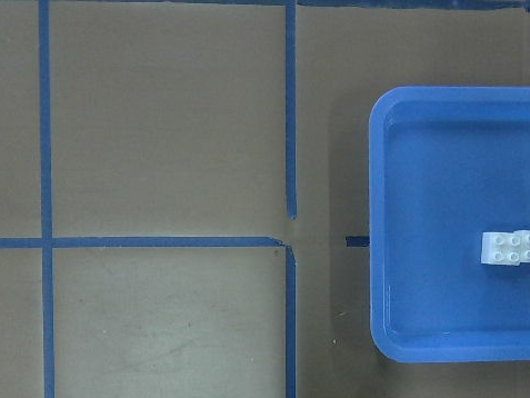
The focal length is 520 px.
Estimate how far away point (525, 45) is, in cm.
52.9
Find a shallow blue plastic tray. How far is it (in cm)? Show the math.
Pixel: (470, 161)
Edges: (512, 88), (512, 359)
Apparent size = 359 − 88 = 271 px
Real size ≈ 26.4 cm
Depth = focal length × real size / apparent size = 520 × 26.4 / 271 = 50.7 cm
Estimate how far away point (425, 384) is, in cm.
53.4
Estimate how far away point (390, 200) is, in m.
0.52
